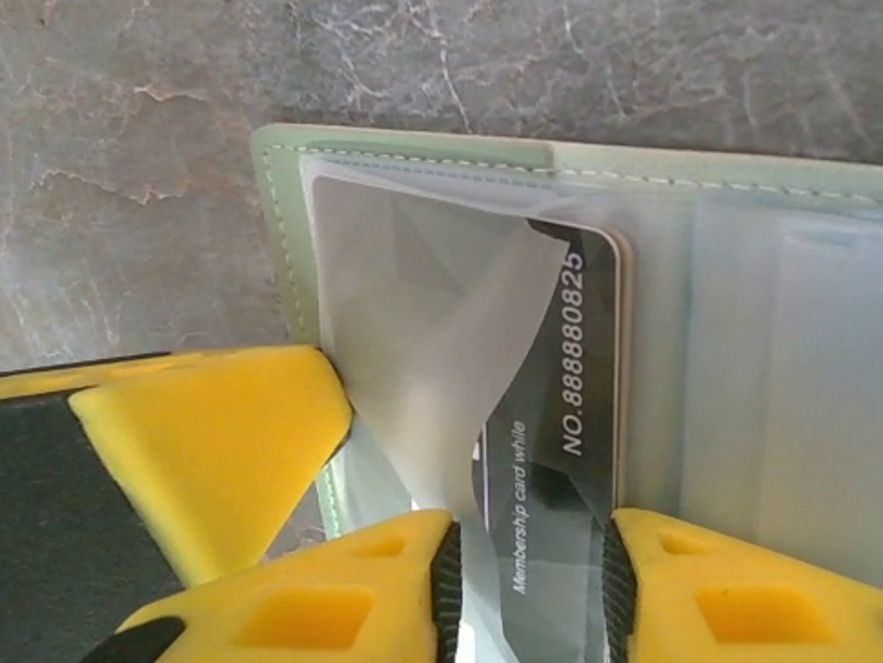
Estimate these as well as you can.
The along-axis distance from the fingertips to the sage-green folding card holder at (414,152) works out to 1.2 in.
The along-axis distance from the fingertips to the dark glossy numbered card at (581,332) works out to 0.3 in.
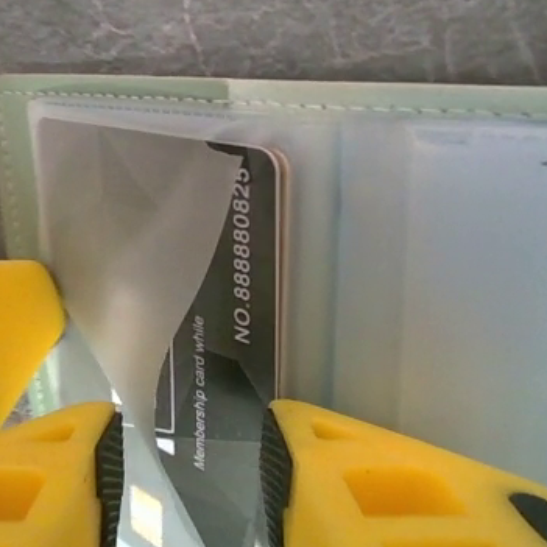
The along-axis distance from the fingertips to the holder at (465,102) works out to 0.3 in.
The along-axis distance from the fingertips to the dark credit card at (234,343) works out to 0.5 in.
